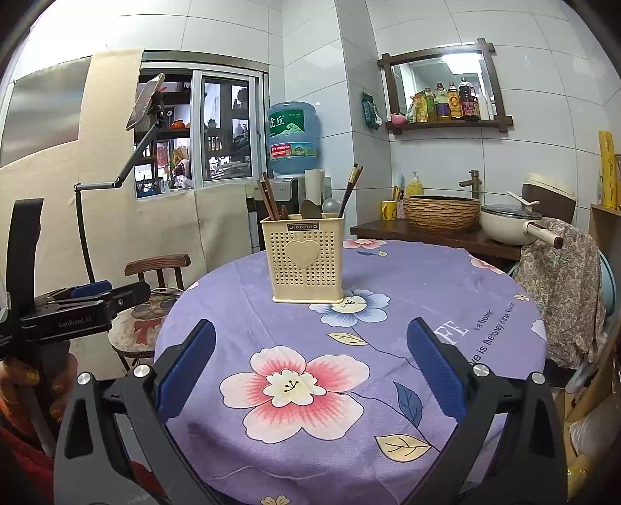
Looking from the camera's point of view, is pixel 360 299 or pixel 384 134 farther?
pixel 384 134

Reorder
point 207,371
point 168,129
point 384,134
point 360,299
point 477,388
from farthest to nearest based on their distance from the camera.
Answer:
point 384,134 > point 168,129 > point 360,299 > point 207,371 > point 477,388

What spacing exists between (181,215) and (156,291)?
44.0cm

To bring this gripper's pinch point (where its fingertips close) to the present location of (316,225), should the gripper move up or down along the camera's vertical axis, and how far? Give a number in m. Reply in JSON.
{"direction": "up", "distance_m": 0.078}

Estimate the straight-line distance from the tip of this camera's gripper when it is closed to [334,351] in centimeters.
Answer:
19.6

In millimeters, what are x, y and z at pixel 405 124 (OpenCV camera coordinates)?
(541, -717, 1151)

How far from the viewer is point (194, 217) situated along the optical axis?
1086 mm

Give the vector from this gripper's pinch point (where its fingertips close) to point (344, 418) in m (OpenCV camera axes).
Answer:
(0.031, 0.122, 0.055)

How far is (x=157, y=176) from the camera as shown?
105.3cm

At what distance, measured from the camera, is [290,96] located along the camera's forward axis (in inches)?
50.96

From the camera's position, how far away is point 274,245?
41.0 centimetres

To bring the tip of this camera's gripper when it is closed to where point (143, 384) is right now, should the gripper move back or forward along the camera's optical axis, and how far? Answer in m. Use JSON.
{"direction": "back", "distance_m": 0.074}

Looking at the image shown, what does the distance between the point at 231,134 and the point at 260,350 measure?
1.33m

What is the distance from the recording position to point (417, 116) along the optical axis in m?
1.08

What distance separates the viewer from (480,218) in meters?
0.77

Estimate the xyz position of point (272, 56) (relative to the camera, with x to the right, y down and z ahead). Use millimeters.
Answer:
(-248, -1281, 1183)

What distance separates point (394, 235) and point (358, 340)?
755 millimetres

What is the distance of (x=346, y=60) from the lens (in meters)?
0.97

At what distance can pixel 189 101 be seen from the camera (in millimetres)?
1086

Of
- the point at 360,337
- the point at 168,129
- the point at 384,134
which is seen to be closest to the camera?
the point at 360,337

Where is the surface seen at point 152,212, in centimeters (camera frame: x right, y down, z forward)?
(-73.6, -17.9, 93.0)

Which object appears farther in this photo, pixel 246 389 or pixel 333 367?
pixel 333 367

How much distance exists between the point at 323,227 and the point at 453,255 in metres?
0.43

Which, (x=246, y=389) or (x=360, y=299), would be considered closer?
(x=246, y=389)

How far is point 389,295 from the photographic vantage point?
436 mm

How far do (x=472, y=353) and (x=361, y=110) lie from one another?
1236 millimetres

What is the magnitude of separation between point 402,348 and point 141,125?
1.43 metres
